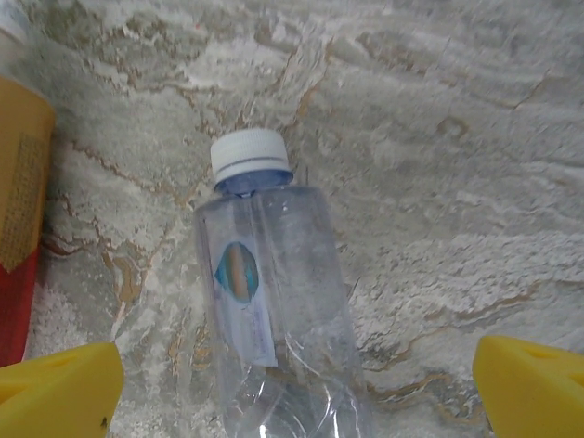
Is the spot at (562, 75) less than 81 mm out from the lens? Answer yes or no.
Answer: no
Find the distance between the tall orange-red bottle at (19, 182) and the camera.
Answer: About 151 mm.
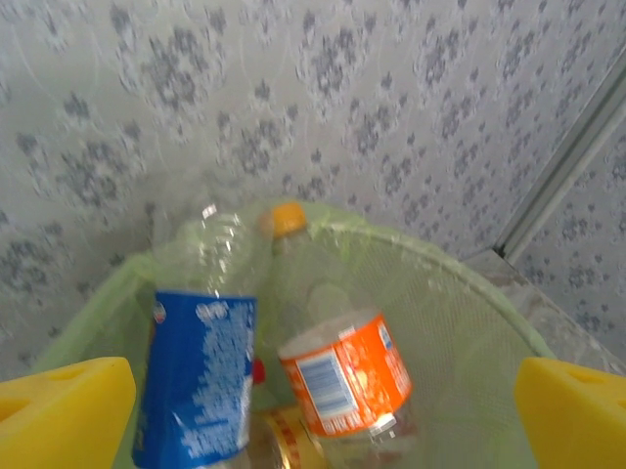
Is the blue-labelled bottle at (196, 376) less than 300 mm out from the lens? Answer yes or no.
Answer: yes
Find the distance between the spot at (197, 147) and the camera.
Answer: About 272 mm.
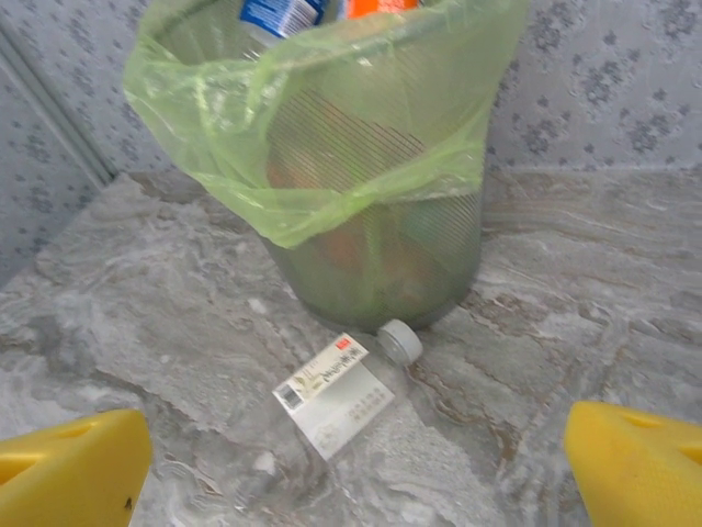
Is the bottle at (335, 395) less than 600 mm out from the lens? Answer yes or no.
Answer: yes
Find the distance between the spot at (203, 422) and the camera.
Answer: About 403 mm.
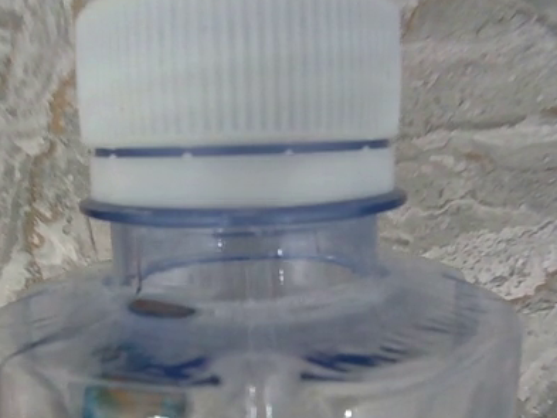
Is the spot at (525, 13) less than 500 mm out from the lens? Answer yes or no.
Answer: yes
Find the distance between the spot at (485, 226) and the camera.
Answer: About 179 mm.
